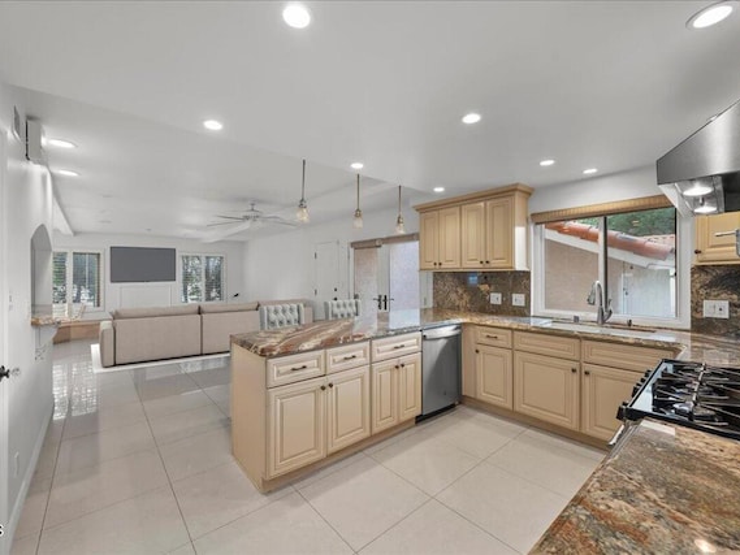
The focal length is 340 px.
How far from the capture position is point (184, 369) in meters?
4.73

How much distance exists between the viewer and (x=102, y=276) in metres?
8.36

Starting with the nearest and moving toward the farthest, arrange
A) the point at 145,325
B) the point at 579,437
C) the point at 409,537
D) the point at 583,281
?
the point at 409,537 < the point at 579,437 < the point at 583,281 < the point at 145,325

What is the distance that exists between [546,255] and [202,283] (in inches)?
367

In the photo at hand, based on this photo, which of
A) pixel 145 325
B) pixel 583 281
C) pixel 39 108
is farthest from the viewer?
pixel 145 325

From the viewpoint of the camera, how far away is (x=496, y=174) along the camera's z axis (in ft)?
10.9

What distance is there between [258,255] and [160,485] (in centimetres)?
781

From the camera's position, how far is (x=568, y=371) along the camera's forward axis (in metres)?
2.79

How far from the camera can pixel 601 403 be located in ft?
8.57

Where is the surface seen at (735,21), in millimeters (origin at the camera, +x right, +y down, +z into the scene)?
(1417, -995, 1347)

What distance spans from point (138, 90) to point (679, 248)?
410 cm

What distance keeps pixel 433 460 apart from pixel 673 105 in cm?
271

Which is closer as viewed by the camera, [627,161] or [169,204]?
[627,161]

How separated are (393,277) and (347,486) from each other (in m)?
3.47

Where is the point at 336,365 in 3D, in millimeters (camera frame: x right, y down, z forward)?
(-241, 622, 2380)

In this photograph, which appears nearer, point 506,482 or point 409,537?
point 409,537

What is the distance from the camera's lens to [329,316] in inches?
163

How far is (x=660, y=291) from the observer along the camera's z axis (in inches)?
121

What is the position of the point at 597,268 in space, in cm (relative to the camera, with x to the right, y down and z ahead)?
(228, -9, 345)

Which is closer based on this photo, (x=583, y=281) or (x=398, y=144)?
(x=398, y=144)

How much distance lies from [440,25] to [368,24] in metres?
0.29

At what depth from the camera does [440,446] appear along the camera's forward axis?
269 cm

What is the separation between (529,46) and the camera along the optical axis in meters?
1.49
